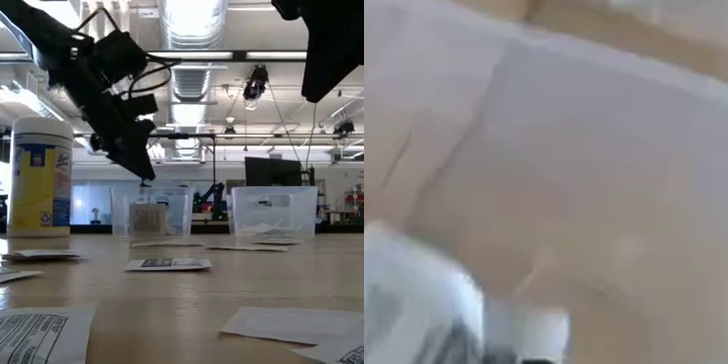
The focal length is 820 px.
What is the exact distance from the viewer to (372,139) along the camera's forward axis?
0.237 metres

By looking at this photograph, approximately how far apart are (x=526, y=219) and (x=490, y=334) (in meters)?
0.057

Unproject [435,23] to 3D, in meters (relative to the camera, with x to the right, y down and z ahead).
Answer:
(-0.035, -0.049, 0.257)

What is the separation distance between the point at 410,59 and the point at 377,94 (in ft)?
0.052

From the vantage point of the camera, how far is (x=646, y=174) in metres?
0.238

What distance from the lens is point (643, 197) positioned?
234 millimetres

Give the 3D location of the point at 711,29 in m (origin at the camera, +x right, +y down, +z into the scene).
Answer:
(0.045, -0.043, 0.256)

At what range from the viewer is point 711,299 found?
0.728 ft

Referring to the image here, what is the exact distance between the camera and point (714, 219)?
233 millimetres

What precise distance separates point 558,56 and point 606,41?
0.308 feet

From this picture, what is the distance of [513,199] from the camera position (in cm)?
23.1

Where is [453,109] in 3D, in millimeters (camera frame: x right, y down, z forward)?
(-28, -21, 244)

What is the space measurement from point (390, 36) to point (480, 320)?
0.114 meters

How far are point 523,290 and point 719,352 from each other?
0.050m

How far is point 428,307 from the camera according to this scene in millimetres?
176

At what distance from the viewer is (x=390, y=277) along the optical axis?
178 mm

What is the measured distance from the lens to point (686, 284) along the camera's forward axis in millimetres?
224
